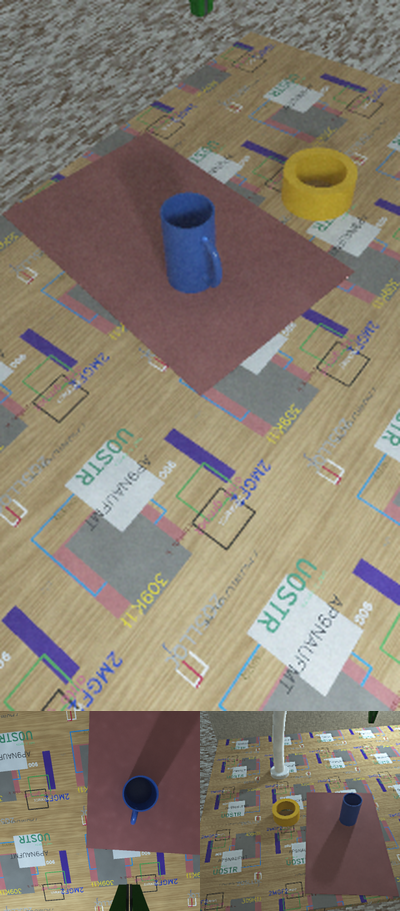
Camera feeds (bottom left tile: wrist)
How far to go forward till I'm level with the mug, in cm? Round it.
36
Before grasping the mug, does the gripper need to go left?
no
Going by the picture from the wrist, should the gripper shift up or shift down to point at the mug?
up
